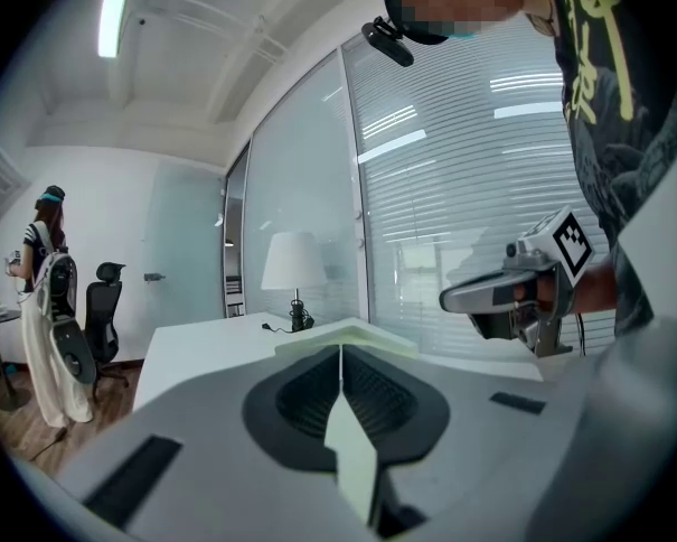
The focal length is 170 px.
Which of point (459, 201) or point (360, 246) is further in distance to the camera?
point (360, 246)

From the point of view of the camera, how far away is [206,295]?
177.9cm

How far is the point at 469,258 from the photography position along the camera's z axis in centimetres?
37.0

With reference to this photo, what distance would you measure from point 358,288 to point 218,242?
2.160m

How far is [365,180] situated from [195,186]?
2382mm

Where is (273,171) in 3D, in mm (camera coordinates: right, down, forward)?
(-434, -658, 982)

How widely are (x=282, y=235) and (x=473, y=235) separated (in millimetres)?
547

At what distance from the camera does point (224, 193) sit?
6.481 ft

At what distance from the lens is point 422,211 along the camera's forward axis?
43.9cm

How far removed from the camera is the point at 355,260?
0.587 metres

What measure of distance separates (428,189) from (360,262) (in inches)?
11.98

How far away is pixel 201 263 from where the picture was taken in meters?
1.753

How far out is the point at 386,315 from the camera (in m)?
0.533

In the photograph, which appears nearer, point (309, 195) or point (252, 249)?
point (309, 195)

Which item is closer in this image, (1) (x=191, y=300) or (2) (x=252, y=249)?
(2) (x=252, y=249)

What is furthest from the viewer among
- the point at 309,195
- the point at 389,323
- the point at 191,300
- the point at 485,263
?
the point at 191,300

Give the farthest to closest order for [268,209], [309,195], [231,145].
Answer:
[231,145] → [268,209] → [309,195]

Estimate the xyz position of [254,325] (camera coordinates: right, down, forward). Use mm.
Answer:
(-414, 273, 775)

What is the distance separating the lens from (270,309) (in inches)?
39.27

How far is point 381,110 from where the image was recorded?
1.585ft

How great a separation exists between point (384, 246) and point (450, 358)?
0.387 meters

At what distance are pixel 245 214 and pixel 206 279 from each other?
45.41 inches

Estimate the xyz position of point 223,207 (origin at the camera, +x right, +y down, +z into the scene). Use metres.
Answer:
(-1.586, -0.856, 1.971)
